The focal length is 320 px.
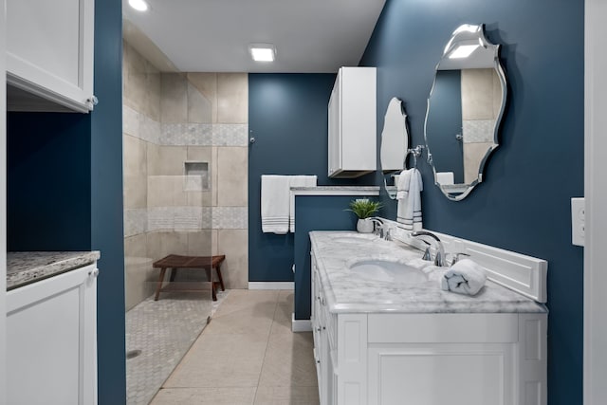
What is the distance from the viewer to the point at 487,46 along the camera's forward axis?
1.11 metres

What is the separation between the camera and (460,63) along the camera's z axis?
1309 mm

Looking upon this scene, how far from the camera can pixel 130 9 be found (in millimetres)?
2572

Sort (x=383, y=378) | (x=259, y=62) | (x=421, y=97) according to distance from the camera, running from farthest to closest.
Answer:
(x=259, y=62) → (x=421, y=97) → (x=383, y=378)

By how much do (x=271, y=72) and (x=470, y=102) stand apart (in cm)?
306

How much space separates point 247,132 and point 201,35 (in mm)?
1168

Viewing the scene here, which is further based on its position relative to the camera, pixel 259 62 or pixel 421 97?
pixel 259 62

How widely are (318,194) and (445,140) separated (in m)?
1.32

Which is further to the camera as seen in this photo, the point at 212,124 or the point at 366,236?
the point at 212,124

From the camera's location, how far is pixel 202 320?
105 inches

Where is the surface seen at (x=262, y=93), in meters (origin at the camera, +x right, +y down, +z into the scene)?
(-0.51, -1.34, 3.86)

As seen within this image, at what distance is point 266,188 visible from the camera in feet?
12.3

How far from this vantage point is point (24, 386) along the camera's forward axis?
83 cm

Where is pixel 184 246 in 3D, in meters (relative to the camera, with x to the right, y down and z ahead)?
(-0.90, 0.33, 2.38)

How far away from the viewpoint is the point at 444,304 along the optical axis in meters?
0.88

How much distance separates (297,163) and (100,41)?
2.76 m

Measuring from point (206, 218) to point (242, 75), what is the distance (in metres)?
2.04

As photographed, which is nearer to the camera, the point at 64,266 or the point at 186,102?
the point at 64,266

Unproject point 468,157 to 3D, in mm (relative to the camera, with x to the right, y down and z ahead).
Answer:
(654, -177, 1254)

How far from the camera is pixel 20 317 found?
0.81 metres

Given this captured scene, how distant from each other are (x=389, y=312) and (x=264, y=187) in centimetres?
301

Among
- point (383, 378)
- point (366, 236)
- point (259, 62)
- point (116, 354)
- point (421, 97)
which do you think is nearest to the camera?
point (383, 378)

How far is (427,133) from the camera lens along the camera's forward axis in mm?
1664
